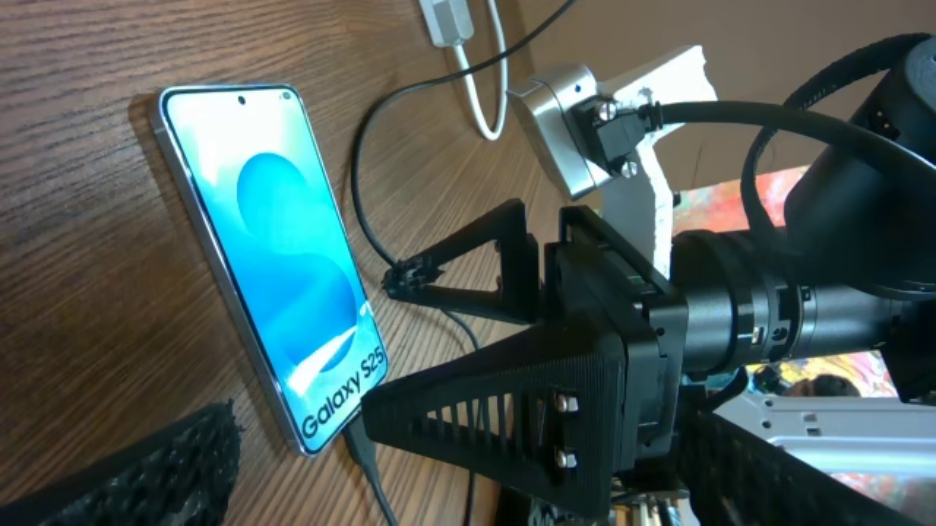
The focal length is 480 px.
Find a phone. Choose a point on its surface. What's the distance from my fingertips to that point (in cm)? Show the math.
Where the fingertips would meet: pixel (464, 432), depth ~ 9.5 cm
Phone: pixel (236, 138), depth ~ 17.3 cm
Forward = object depth - fingertip depth = 17.3 - 9.5 = 7.8 cm
Right of the fingertips ~ -8.4 cm
Down from the fingertips ~ -8.0 cm
Total distance = sqrt(forward**2 + right**2 + down**2) = sqrt(7.8**2 + (-8.4)**2 + (-8.0)**2) = 14.0 cm
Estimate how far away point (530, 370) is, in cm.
12.9
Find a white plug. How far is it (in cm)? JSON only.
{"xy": [449, 28], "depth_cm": 37.5}
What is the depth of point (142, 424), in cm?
13.7
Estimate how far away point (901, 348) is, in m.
0.186
